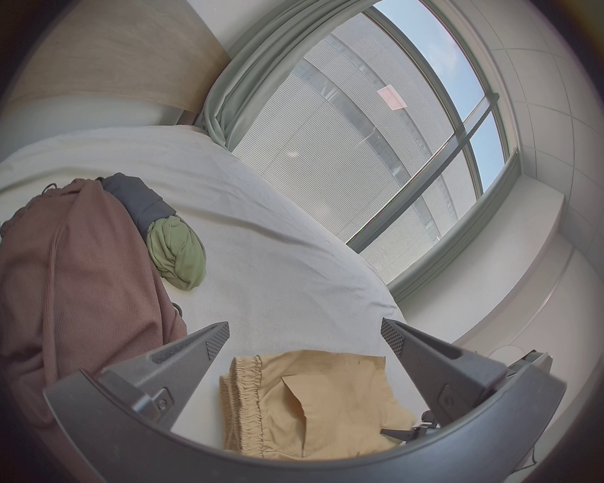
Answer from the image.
Depth-wise, how much farther is the spot at (303,180) than the spot at (274,196)?
about 0.304 metres

Which lies at a shorter distance from the camera: the spot at (243,160) or the spot at (381,208)?
the spot at (243,160)

depth from camera for the spot at (206,206)
about 0.386 metres

What's the camera's distance to the spot at (179,319)?
about 0.169 metres

Estimate the true distance between the spot at (274,196) and the spot at (206,206).
about 0.551 metres

